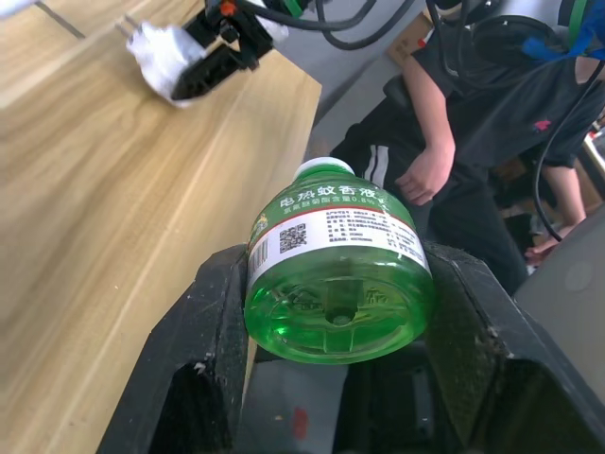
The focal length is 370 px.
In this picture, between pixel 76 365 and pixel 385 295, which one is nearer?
pixel 385 295

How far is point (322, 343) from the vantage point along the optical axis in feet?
0.290

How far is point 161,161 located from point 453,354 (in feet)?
1.005

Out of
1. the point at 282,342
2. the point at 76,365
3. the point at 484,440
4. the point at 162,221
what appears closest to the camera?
the point at 484,440

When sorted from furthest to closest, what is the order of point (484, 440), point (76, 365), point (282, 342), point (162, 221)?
point (162, 221) → point (76, 365) → point (282, 342) → point (484, 440)

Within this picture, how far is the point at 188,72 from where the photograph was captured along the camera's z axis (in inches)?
12.77

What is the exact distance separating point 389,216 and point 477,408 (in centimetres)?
3.9

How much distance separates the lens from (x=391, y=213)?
0.081 meters

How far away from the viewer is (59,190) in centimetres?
26.7

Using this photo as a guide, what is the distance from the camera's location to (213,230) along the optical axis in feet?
1.053

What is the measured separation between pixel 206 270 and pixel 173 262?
22.2 cm

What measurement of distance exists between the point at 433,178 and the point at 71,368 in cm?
76.2

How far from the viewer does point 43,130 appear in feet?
0.929

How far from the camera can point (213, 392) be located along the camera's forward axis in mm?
60

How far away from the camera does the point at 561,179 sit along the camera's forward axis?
0.979 metres

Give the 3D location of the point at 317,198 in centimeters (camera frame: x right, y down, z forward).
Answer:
(0.3, -0.6, 8.1)

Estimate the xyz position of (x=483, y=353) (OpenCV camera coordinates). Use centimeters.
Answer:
(3.0, 2.1, 6.2)

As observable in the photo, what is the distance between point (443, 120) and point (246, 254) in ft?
2.766

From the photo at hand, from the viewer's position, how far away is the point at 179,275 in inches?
11.16

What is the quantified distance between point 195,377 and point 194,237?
0.258 metres

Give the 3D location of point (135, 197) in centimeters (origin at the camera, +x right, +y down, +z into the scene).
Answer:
(-13.1, -2.3, 29.6)

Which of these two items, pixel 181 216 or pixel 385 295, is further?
pixel 181 216

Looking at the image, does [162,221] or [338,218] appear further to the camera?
[162,221]
